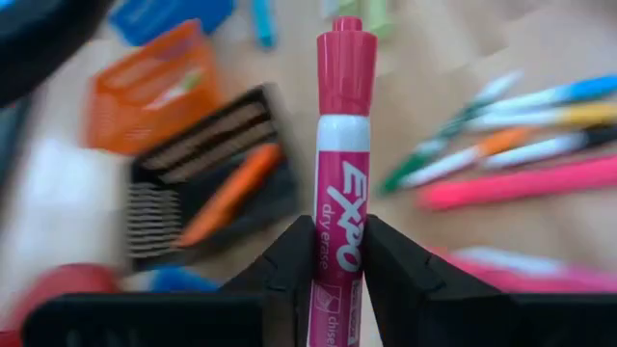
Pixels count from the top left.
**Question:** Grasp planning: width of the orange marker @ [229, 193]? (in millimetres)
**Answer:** 23 millimetres

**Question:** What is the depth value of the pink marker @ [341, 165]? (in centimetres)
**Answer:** 9.1 centimetres

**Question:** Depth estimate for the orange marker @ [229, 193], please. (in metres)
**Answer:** 0.272 metres

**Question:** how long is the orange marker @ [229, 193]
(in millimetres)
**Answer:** 117 millimetres

